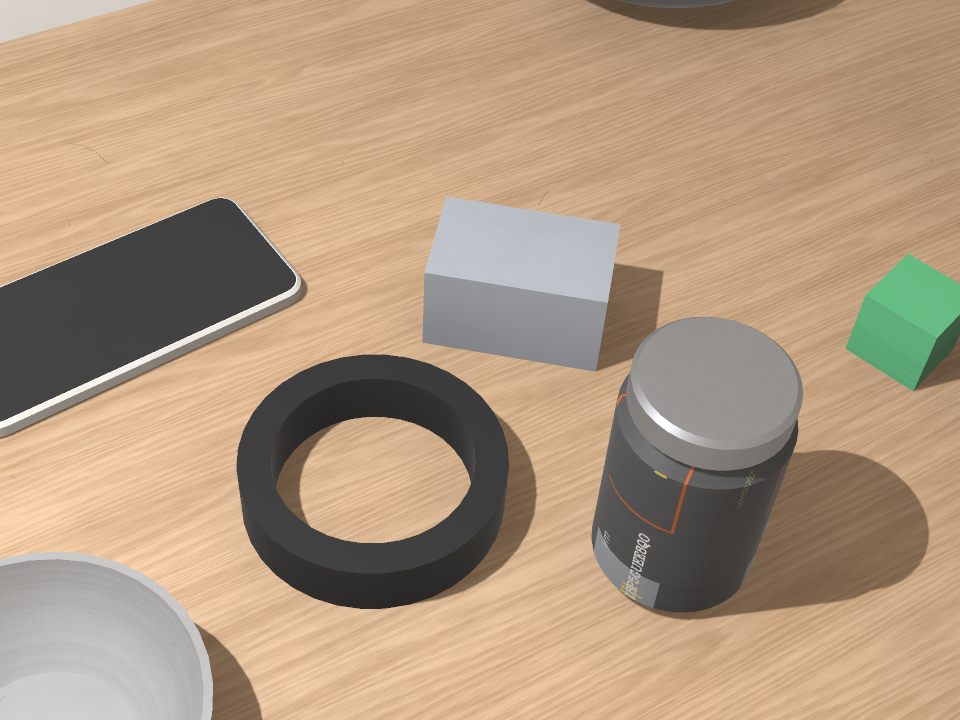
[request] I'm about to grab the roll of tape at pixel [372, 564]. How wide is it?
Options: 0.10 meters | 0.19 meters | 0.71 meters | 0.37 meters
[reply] 0.10 meters
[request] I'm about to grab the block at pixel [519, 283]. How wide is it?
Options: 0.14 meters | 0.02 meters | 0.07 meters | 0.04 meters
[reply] 0.07 meters
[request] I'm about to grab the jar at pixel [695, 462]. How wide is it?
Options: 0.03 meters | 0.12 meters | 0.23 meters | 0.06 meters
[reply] 0.06 meters
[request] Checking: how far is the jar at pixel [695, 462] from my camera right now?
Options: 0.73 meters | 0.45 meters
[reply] 0.45 meters
